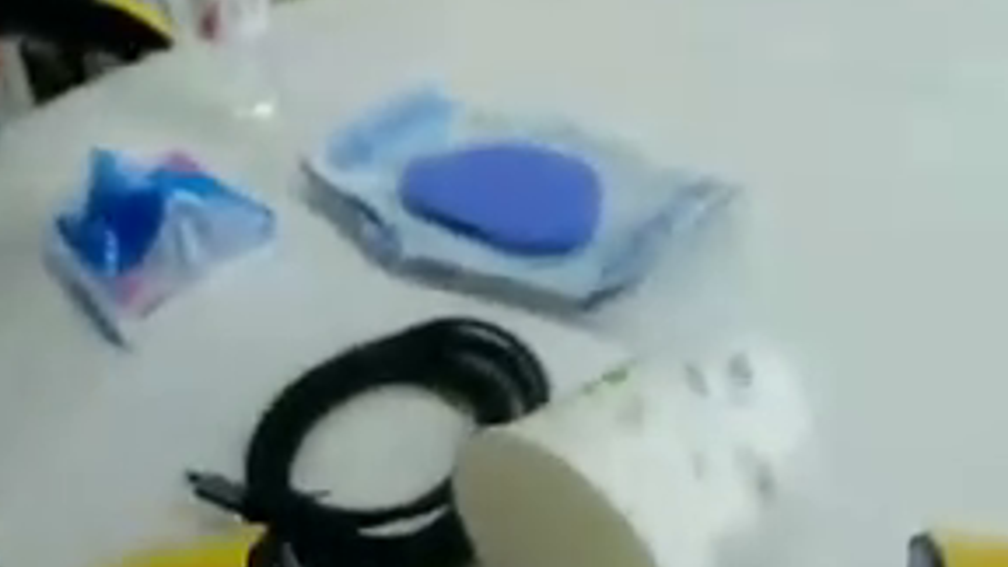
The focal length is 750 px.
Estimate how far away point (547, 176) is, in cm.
37.2
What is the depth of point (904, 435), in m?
0.226
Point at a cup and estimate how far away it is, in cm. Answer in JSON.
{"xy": [607, 505], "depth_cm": 14.3}
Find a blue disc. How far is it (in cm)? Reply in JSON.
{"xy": [519, 197], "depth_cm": 35.7}
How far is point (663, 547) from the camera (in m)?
0.142
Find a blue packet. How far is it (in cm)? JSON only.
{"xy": [155, 225], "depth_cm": 31.0}
